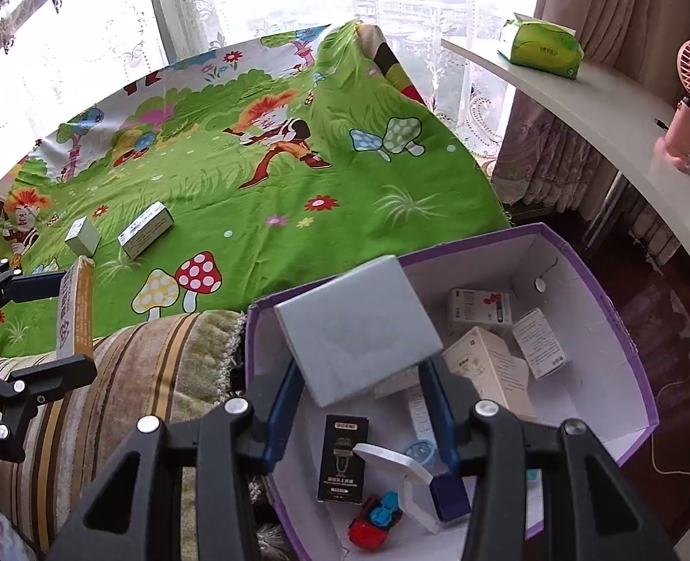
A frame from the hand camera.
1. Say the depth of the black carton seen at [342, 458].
About 0.240 metres
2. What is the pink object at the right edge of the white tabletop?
A small fan
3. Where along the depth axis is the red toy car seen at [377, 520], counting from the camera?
About 0.209 metres
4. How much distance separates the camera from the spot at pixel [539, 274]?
About 0.300 metres
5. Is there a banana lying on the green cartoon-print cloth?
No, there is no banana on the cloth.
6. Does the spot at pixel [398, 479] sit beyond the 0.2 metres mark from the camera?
Yep
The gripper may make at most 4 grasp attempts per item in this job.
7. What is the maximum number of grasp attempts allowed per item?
At most 4 grasp attempts are allowed per item.
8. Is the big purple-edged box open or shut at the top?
Open
